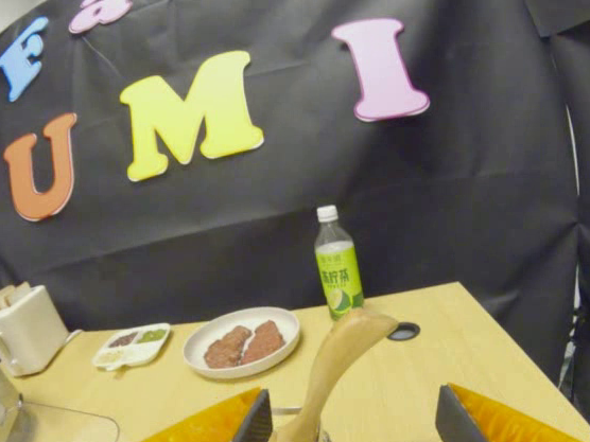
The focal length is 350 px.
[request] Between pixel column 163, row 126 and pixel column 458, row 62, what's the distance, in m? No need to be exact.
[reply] 0.70
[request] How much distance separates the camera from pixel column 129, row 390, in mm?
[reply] 419
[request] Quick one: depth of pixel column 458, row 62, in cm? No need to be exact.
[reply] 63
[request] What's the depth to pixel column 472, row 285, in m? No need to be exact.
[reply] 0.71
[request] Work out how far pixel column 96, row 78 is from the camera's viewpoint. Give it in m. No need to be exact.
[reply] 0.73
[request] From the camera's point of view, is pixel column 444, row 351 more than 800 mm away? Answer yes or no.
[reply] no
